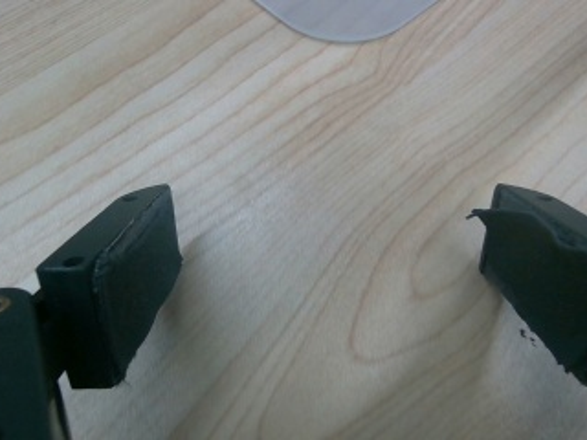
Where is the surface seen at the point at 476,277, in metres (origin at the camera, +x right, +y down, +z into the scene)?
(0.046, 0.015, 0.100)

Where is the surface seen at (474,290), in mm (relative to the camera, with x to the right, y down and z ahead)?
(45, 18, 98)

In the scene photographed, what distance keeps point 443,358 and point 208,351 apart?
0.181 ft

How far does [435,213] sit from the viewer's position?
10.7cm

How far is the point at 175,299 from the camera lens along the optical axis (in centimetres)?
9.9

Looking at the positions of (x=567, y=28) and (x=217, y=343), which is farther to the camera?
(x=567, y=28)

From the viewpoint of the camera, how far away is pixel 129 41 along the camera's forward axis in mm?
135

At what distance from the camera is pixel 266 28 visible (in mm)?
137

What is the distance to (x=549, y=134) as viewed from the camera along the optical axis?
0.12 m

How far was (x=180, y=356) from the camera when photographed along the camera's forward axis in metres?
0.09

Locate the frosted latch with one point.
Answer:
(345, 17)

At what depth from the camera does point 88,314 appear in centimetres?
6.2

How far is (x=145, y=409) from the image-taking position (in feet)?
0.29

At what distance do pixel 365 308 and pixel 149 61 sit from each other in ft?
0.34

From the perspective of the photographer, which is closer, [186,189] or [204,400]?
[204,400]

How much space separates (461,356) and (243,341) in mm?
51

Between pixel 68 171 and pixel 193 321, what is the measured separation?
0.06 m

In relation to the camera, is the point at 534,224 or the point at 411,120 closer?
the point at 534,224
